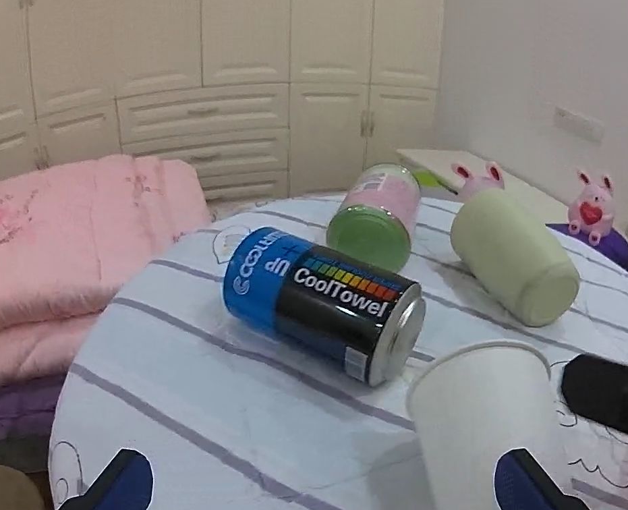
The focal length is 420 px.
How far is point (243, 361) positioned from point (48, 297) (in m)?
0.57

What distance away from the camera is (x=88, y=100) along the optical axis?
1585 mm

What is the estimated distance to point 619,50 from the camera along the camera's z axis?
3.191 ft

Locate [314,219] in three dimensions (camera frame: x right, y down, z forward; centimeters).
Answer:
(0.0, -3.7, 42.8)

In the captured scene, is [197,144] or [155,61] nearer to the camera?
[155,61]

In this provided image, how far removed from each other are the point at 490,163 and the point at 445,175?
2.651ft

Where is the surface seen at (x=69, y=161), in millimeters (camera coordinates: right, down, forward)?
(-1118, -482, 1669)

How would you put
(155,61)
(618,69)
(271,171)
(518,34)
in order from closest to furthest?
(618,69) < (518,34) < (155,61) < (271,171)

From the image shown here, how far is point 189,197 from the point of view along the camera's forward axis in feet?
3.87

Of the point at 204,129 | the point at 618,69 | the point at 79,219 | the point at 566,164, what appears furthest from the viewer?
the point at 204,129

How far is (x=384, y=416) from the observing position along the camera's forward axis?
20.9cm

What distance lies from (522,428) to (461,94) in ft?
6.73

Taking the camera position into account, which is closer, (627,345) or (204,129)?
(627,345)

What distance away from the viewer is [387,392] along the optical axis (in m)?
0.23

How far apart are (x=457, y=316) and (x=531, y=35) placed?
1611 mm

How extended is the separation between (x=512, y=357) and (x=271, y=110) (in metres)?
1.90

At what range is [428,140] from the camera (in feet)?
7.13

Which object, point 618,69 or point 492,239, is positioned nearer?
point 492,239

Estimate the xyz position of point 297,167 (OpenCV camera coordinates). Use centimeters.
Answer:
(-8.0, -43.7, 204.3)

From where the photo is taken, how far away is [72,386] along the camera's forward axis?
0.722ft

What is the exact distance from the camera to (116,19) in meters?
1.46

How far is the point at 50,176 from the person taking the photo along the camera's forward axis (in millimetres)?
1166

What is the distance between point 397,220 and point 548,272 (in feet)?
0.38
